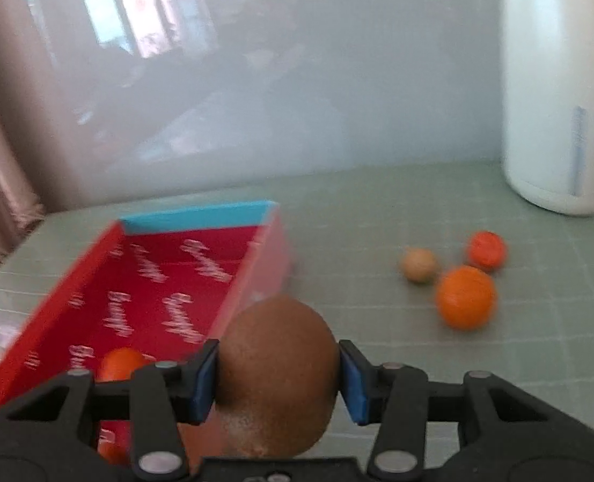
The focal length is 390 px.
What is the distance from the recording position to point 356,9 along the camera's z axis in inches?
14.39

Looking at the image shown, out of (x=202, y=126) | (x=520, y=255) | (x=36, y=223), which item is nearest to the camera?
(x=520, y=255)

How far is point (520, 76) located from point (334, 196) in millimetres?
222

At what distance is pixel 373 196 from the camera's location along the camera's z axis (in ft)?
1.296

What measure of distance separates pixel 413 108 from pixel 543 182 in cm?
17.2

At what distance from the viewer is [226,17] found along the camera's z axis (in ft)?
1.323

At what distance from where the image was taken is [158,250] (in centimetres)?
37.0

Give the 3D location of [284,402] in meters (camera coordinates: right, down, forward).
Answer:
(-0.003, 0.043, 0.102)

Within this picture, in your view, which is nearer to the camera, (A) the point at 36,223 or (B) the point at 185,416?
(B) the point at 185,416

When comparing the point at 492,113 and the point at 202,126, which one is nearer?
the point at 492,113

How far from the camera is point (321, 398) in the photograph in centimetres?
10.7

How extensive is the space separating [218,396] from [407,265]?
19.8 centimetres

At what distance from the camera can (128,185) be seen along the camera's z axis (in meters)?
0.583

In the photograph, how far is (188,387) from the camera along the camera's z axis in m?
0.092

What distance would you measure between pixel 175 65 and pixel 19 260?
0.358 m

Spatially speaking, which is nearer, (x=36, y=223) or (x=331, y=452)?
(x=331, y=452)

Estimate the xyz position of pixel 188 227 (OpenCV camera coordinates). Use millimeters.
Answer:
(-97, -12, 348)

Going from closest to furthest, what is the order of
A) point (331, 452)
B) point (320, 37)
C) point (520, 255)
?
point (331, 452)
point (520, 255)
point (320, 37)

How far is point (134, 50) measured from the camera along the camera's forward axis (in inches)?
17.77

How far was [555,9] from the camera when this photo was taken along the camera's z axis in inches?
8.47

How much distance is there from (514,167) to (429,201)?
90mm

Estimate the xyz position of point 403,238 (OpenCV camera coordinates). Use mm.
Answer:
(90, -2, 331)

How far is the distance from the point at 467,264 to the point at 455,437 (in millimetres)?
146
